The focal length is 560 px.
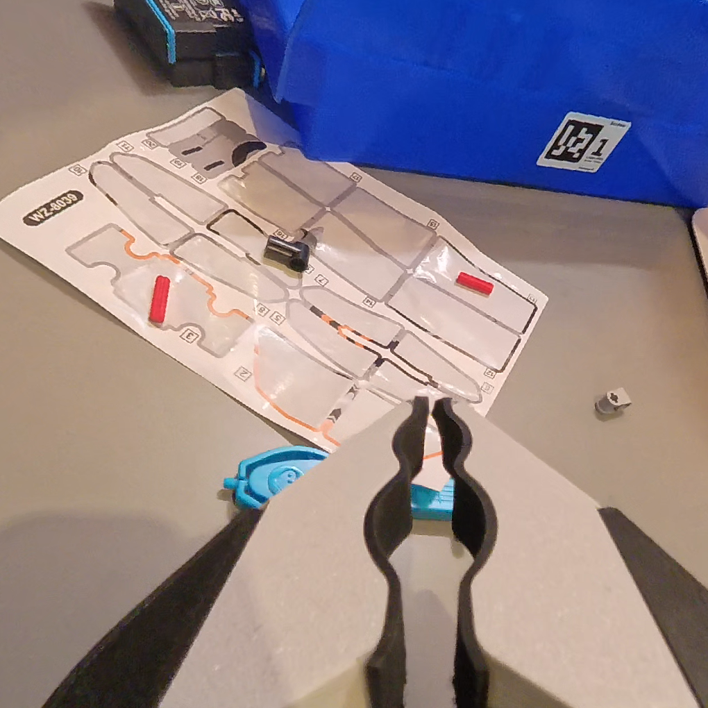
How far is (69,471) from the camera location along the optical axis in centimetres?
16.1

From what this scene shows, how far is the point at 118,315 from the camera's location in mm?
195

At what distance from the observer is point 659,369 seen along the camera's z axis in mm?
255

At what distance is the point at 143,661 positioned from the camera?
6.7 centimetres

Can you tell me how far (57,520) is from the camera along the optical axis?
0.15m

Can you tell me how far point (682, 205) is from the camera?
34.6 cm

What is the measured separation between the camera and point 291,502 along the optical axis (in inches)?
3.75

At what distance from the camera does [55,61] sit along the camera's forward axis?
0.26m

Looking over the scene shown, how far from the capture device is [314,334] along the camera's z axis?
0.21 meters
